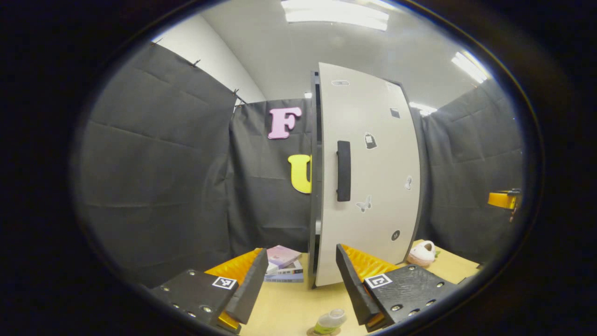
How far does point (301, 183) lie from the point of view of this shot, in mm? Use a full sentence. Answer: The distance from the camera to point (301, 183) is 1069 mm.
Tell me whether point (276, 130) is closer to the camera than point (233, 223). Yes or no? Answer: No
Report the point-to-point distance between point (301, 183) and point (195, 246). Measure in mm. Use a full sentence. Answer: Point (301, 183) and point (195, 246) sit about 913 mm from each other.
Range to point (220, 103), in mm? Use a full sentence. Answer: Measured from the camera, point (220, 103) is 1068 mm away.
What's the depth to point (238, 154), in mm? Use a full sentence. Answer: The range from the camera to point (238, 154) is 1152 mm.
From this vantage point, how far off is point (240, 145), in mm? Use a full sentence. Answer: Point (240, 145) sits 1182 mm from the camera.
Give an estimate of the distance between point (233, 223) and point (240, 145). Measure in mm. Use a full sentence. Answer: Point (240, 145) lies at a distance from point (233, 223) of about 727 mm.
